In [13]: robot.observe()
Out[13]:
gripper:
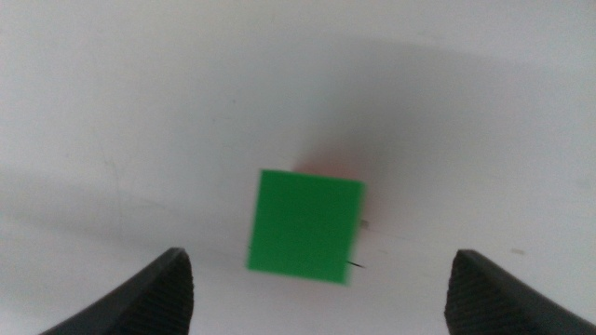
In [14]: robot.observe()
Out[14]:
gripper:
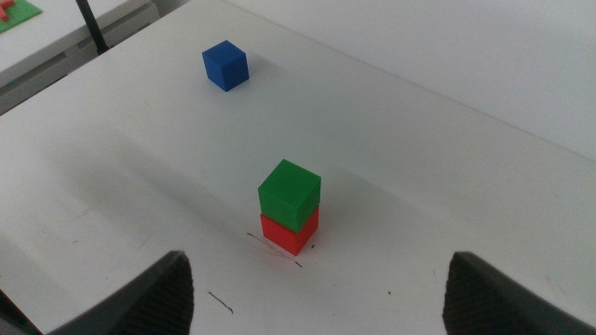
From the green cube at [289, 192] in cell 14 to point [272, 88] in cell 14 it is 282 millimetres.
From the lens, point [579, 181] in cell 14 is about 575 millimetres away.
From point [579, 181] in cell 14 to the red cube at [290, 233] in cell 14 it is 407 millimetres.
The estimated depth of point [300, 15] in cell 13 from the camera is 301 millimetres.
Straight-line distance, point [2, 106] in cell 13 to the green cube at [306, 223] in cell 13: 270 millimetres.
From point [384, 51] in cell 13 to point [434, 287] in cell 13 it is 170 millimetres.
